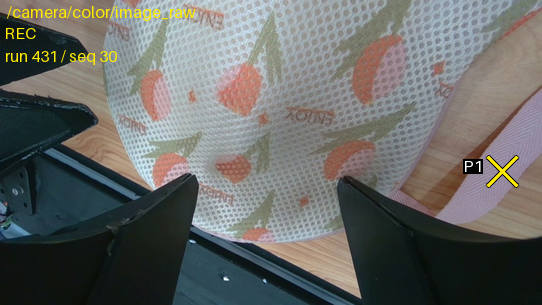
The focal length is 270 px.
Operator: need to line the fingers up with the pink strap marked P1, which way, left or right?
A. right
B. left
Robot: A
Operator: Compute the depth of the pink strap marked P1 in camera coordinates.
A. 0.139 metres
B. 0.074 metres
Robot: A
